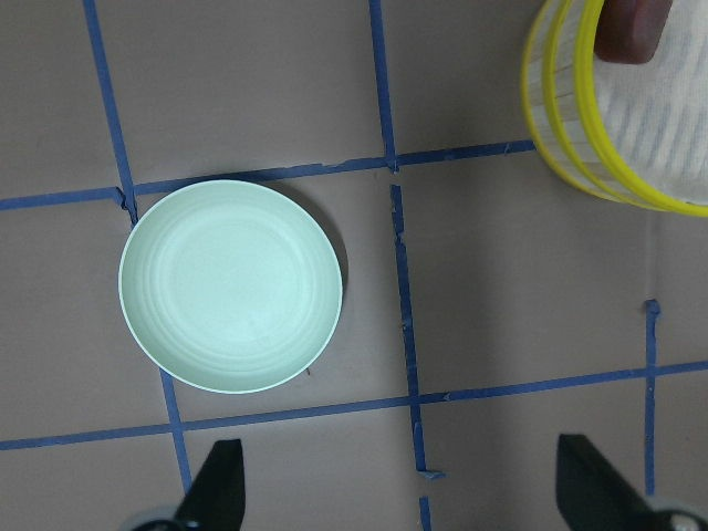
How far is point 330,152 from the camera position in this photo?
1.513 ft

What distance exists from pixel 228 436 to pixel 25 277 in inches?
9.53

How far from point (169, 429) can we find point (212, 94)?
32.5 cm

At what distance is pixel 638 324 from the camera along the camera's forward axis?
514 millimetres

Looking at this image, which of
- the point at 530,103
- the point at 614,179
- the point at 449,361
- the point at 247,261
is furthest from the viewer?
the point at 449,361

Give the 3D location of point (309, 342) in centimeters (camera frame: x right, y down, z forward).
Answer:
(-5.0, 7.2, 48.1)

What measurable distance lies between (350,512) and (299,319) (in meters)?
0.23

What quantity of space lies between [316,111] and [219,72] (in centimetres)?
8.8

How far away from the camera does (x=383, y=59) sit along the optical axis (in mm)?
443

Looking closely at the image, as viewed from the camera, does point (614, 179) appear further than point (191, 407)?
No

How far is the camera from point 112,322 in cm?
49.0

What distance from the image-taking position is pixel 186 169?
18.09 inches

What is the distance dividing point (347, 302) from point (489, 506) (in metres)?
0.28

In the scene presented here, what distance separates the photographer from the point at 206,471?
12.4cm

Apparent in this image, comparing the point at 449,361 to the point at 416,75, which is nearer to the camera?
the point at 416,75

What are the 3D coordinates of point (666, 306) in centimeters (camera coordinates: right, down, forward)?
(30.0, 4.1, 51.1)

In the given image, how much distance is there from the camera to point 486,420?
0.53 m

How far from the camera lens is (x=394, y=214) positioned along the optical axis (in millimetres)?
475

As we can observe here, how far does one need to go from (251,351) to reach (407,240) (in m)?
0.18

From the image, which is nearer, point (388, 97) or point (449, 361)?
point (388, 97)

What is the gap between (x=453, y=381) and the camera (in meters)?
0.52

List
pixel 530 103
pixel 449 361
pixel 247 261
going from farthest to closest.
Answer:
pixel 449 361, pixel 247 261, pixel 530 103

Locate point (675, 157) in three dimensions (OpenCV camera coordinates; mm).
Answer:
(228, -79, 378)
